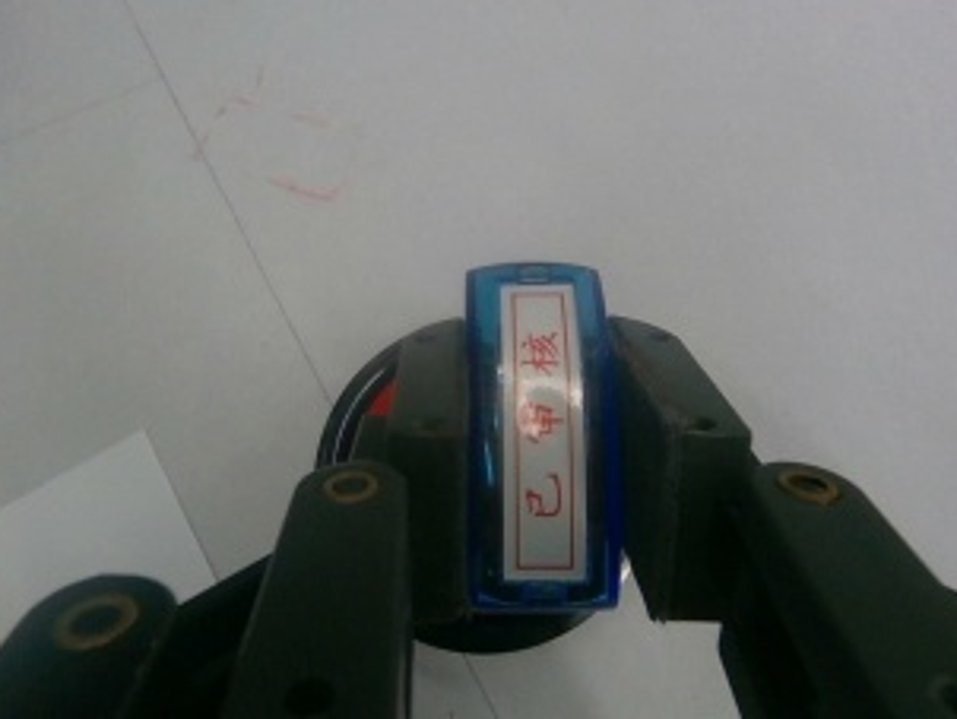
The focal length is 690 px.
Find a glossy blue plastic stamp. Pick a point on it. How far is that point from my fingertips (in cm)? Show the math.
Where the fingertips would meet: pixel (528, 378), depth: about 11.2 cm
Glossy blue plastic stamp: pixel (543, 394), depth: about 8.6 cm
Ahead = object depth - fingertip depth = 8.6 - 11.2 = -2.6 cm
Right of the fingertips: about 0.0 cm
Down from the fingertips: about 0.1 cm
Total distance = sqrt(ahead^2 + right^2 + down^2) = sqrt((-2.6)^2 + 0.0^2 + 0.1^2) = 2.6 cm
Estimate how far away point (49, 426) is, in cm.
15.8
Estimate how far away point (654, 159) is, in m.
0.188
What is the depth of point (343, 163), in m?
0.187
